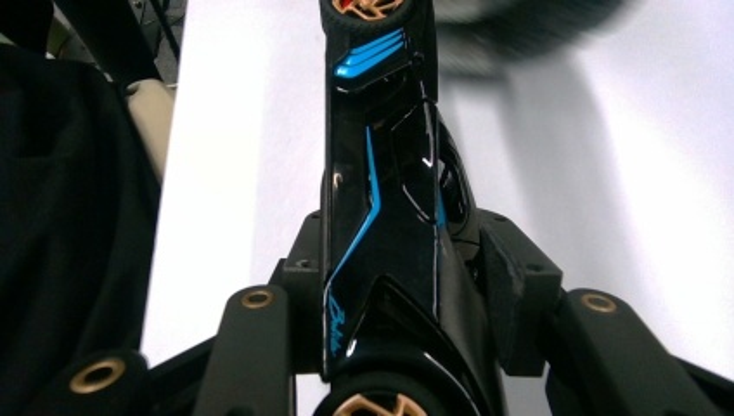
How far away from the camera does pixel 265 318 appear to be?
0.062 m

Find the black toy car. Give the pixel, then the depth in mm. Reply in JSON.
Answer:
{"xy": [388, 200], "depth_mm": 74}

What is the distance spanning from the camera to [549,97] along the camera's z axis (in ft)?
0.505

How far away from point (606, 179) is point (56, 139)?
0.289m

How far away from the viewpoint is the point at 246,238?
0.142 metres

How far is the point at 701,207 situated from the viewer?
130 mm

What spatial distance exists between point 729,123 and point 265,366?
18.4 cm

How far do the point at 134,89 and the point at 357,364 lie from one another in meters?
0.336

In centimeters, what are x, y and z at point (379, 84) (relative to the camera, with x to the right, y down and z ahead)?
(0.3, -2.6, 7.8)

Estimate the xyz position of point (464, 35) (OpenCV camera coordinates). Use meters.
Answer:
(0.045, -0.078, 0.171)

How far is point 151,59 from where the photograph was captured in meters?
0.458

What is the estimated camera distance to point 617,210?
133 mm

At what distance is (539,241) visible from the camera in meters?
0.131

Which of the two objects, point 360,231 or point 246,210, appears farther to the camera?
point 246,210

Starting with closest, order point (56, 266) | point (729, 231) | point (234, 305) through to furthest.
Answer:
1. point (234, 305)
2. point (729, 231)
3. point (56, 266)

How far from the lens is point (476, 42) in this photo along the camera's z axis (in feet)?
0.554

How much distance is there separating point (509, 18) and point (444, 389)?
6.71 inches

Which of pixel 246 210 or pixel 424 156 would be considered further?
pixel 246 210
